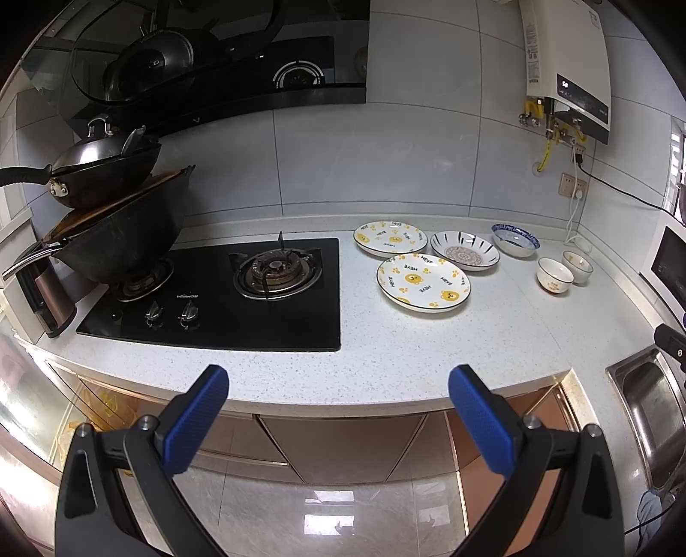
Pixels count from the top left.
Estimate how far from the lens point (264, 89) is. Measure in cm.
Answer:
46.4
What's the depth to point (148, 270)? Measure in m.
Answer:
0.540
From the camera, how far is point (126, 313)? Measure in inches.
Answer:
18.3
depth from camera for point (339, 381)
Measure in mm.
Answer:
357
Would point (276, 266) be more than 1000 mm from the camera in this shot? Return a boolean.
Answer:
false
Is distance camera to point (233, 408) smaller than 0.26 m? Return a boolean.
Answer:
false
